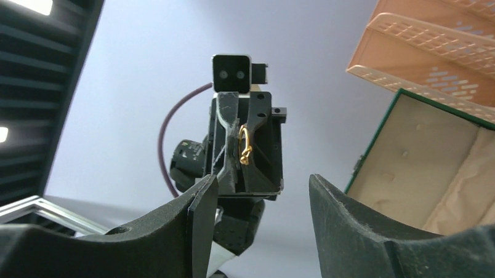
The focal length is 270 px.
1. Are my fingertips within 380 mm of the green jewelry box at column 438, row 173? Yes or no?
Yes
